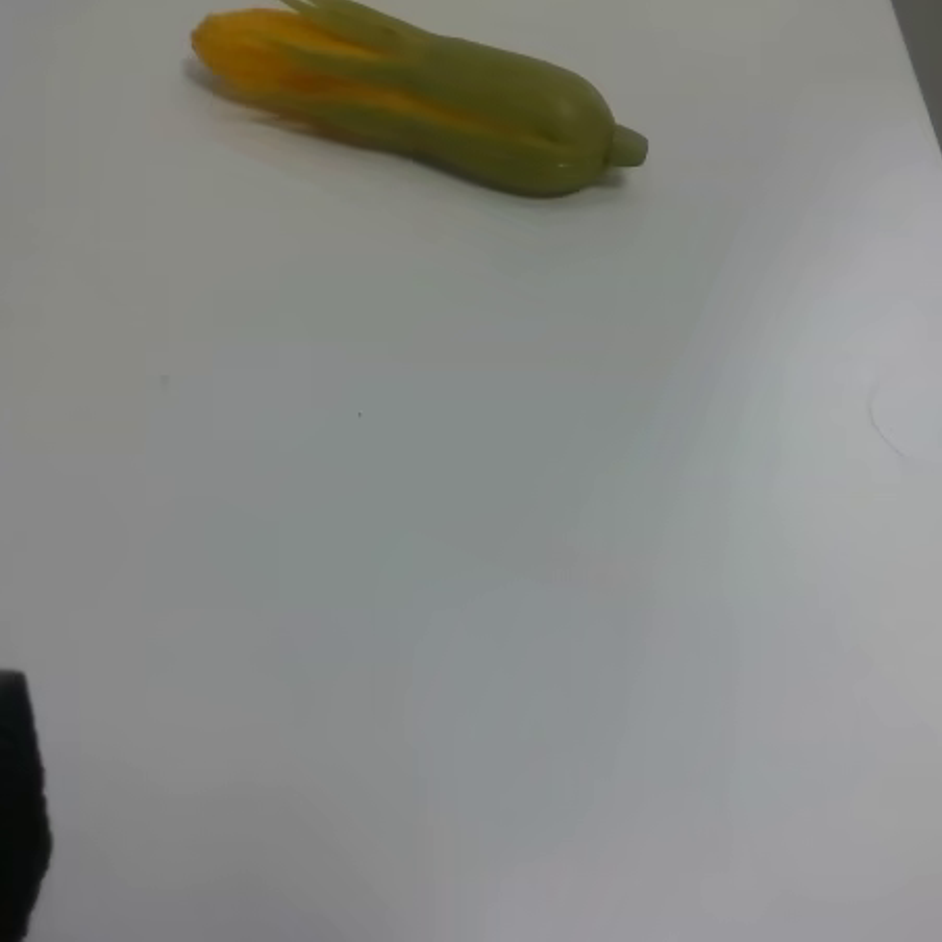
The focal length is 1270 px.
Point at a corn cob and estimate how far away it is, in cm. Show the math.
Location: (424, 98)
Edge pixels: (200, 22), (636, 164)
Size in the image = √((636 − 200)² + (164 − 22)²) = 459 px
Real size ≈ 19.4 cm
Distance = focal length × real size / size in the image = 1270 × 19.4 / 459 = 53.7 cm
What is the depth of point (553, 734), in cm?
37.1
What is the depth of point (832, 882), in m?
0.346
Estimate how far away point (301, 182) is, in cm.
52.7
